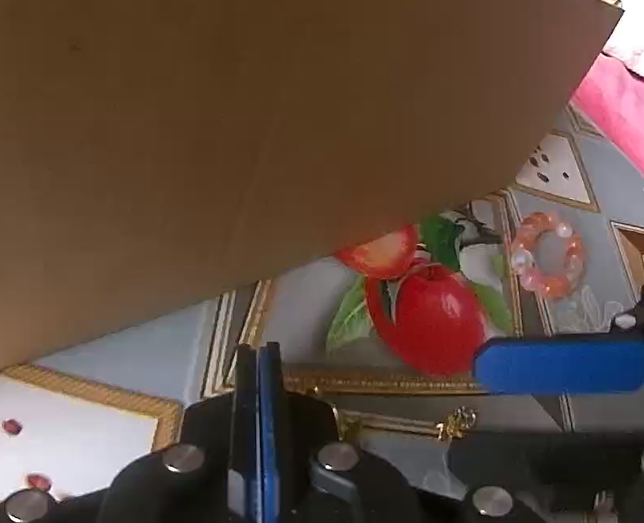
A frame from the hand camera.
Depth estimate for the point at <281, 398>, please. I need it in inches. 3.6 in
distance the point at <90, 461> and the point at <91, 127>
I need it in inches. 3.2 in
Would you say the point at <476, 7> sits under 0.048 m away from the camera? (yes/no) no
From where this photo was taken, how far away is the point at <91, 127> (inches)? 2.7 in
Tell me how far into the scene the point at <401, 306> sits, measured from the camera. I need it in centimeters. 16.6 cm
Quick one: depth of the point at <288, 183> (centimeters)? 11.5 cm
